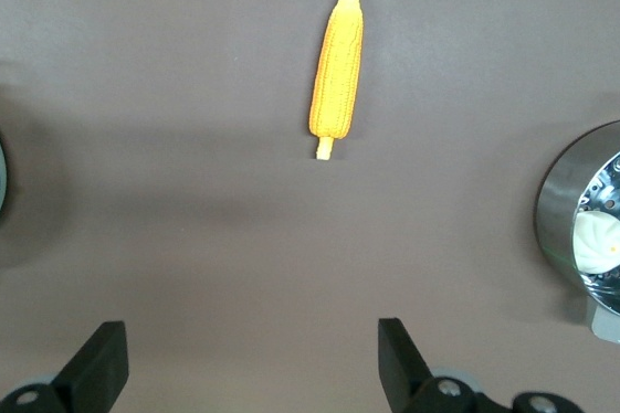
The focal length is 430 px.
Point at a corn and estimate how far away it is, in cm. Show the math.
Location: (339, 60)
Endpoints: (318, 68), (358, 74)
Size in the image = √((358 − 318)² + (74 − 68)²) = 40 px
Physical size ≈ 4.8 cm
Distance = focal length × physical size / size in the image = 430 × 4.8 / 40 = 51.6 cm
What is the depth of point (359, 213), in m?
0.570
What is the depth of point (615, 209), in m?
0.551
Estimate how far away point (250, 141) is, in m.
0.559
